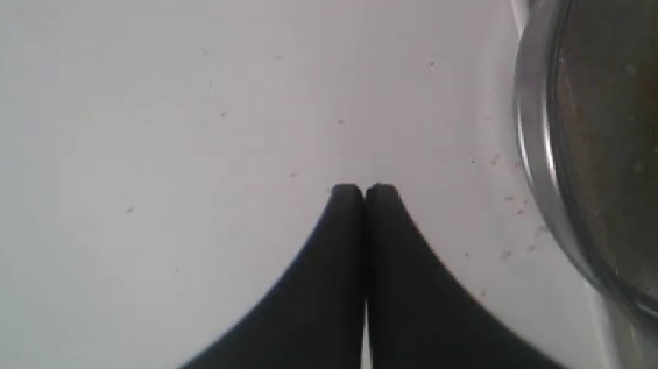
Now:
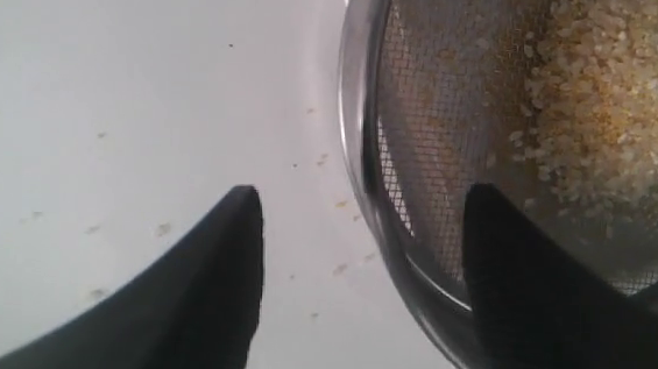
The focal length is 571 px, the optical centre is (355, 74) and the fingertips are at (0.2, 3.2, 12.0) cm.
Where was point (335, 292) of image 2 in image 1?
[503, 274]
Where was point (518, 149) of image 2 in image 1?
out of view
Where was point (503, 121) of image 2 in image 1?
[648, 136]
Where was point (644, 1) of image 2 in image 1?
out of view
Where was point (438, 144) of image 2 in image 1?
[589, 154]
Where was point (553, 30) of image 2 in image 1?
out of view
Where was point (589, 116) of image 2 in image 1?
out of view
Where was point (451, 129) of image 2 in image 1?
[603, 140]
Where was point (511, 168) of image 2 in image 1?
[656, 177]
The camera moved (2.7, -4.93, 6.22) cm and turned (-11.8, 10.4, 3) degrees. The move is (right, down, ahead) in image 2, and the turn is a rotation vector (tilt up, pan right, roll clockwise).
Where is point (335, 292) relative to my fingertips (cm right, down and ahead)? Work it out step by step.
Same point in image 1: (503, 274)
Lens distortion: small
Corrected for the turn = (503, 274) rotated by (11.8, -10.4, -3) degrees = (398, 140)
Parallax in y = 140 - 292 = -152 px
Pixels from centre = 140 - 74 = 66 px
Depth = (focal length × move down - pixels from centre × move ahead) / parallax = (571 × (-4.93) - 66 × 6.22) / (-152) = (-2815.03 - 410.52) / (-152) = -3225.55 / (-152) = 21.2 cm
Right of the camera = (x - centre x) × depth / focal length = (335 - 355) × 21.2 / 571 = -0.7 cm
Down from the camera = (y - centre y) × depth / focal length = (292 - 74) × 21.2 / 571 = 8.1 cm
From the fingertips = (right, down, depth) - fingertips = (-0.7, 8.1, 21.2) - (0.2, 3.2, 12.0) = (-0.9, 4.9, 9.2) cm
Is that point where the fingertips would close? no
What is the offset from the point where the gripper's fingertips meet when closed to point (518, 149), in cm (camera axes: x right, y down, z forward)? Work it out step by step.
Same point in image 1: out of view, so can't triangulate
Estimated depth ≈ 20.5 cm
Right of the camera = (x - centre x) × depth / focal length = (518 - 355) × 20.5 / 571 = 5.9 cm
Down from the camera = (y - centre y) × depth / focal length = (149 - 74) × 20.5 / 571 = 2.7 cm
From the fingertips = (right, down, depth) - fingertips = (5.9, 2.7, 20.5) - (0.2, 3.2, 12.0) = (5.7, -0.5, 8.5) cm
Is that point where the fingertips would close? no
